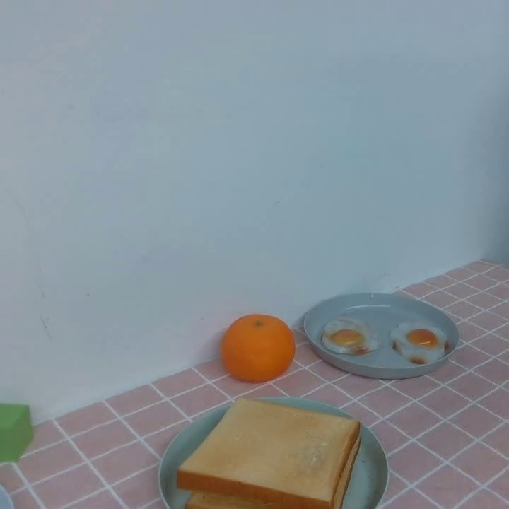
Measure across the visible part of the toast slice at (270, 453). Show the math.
True size ≈ 12.0 cm
Opposite edges: (202, 442), (345, 467)
Size in the image = √((345 - 202)² + (467 - 442)²) = 145 px
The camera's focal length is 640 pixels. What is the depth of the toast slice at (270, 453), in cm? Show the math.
Distance from the camera = focal length · true size / size in the image = 640 · 12.0 / 145 = 53.0 cm
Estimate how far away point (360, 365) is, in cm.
71.9
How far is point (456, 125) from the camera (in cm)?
89.7
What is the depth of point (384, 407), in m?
0.70
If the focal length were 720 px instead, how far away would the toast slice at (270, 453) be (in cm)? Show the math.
Distance from the camera = focal length · true size / size in the image = 720 · 12.0 / 145 = 59.6 cm
